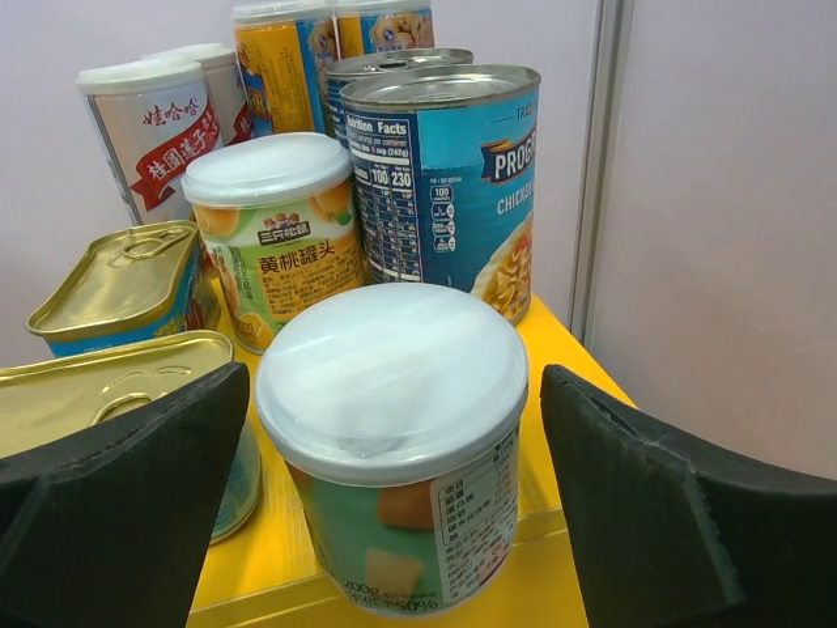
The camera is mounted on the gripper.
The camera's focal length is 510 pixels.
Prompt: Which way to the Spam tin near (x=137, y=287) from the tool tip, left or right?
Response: Hmm, left.

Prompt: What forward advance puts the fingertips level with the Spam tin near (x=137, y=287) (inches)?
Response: Still 2.6 inches.

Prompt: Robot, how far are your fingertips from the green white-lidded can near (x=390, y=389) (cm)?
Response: approx 3.6 centimetres

